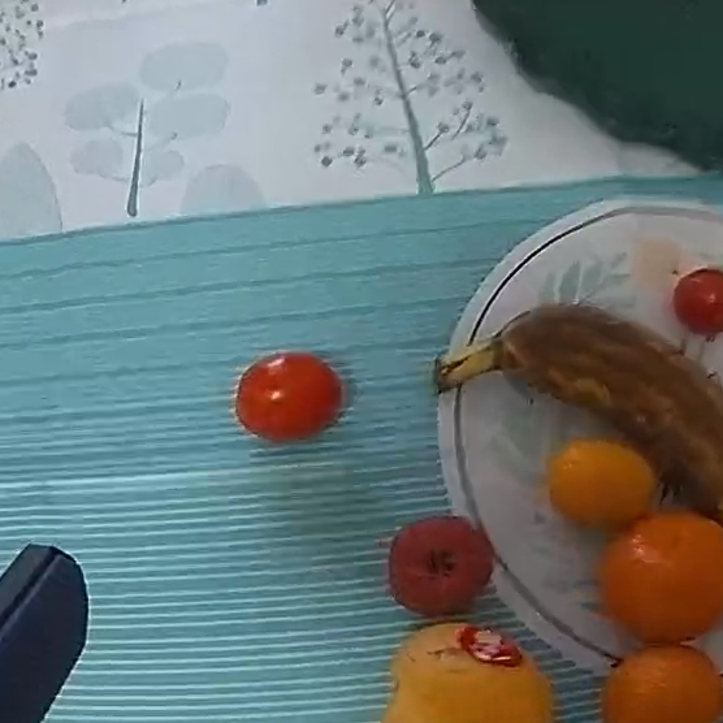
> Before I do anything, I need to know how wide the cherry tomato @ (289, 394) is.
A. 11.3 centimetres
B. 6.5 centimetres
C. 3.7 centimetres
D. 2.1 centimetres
C. 3.7 centimetres
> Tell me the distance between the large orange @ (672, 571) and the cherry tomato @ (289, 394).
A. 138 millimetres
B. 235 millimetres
A. 138 millimetres
